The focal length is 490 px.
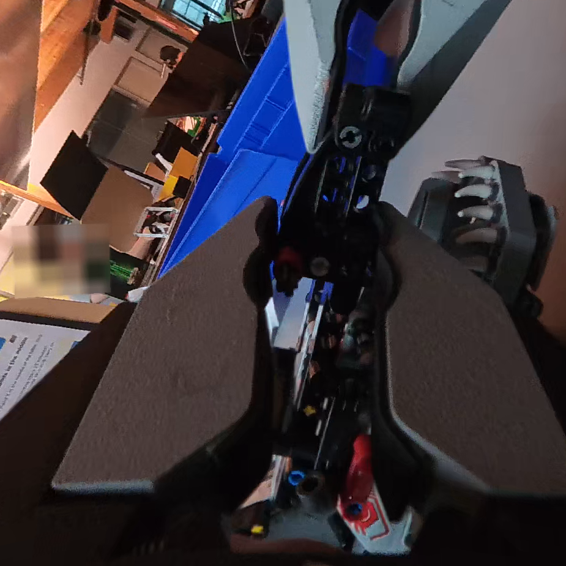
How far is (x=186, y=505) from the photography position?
68 millimetres

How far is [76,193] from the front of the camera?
203.9 cm

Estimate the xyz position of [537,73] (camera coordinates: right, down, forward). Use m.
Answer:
(0.129, -0.106, 0.232)

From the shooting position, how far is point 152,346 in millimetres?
88

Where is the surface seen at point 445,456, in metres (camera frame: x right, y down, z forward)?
(0.022, 0.023, 0.067)

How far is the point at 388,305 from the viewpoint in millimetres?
97

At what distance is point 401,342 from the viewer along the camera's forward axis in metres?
0.085

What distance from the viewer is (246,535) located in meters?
0.176

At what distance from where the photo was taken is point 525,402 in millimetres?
73

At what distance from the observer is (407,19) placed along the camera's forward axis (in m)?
0.458

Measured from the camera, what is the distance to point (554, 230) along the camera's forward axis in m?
0.124

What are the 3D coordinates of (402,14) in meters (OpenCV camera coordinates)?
(0.123, -0.273, 0.474)
